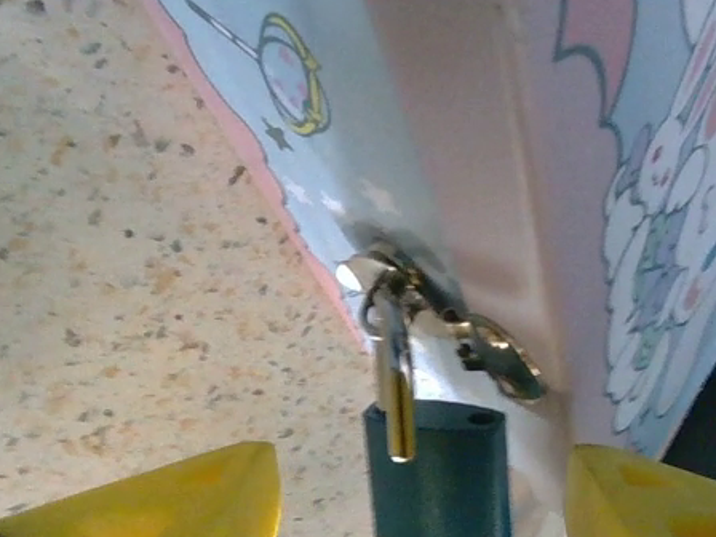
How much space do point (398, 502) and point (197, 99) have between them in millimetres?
77

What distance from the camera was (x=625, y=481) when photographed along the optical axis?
0.075 m

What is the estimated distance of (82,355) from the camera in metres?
0.118

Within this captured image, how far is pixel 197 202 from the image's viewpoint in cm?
12.0

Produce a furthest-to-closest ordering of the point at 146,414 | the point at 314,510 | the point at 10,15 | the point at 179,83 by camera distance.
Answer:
the point at 314,510 > the point at 146,414 > the point at 179,83 > the point at 10,15

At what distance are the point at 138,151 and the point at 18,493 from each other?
0.222 feet

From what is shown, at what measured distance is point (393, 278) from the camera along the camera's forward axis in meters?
0.100

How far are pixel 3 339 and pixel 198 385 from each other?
1.71 inches

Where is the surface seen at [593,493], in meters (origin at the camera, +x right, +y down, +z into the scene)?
(0.030, 0.029, 0.078)

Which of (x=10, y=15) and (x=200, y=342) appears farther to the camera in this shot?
(x=200, y=342)

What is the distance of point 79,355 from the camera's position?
118mm

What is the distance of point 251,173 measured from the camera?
124mm

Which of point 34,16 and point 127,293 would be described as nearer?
point 34,16

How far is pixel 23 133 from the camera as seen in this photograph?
0.312 feet

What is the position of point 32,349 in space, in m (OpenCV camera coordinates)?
(-0.055, 0.014, 0.111)

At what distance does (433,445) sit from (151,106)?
0.239 feet

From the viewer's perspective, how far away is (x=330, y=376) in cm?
17.2
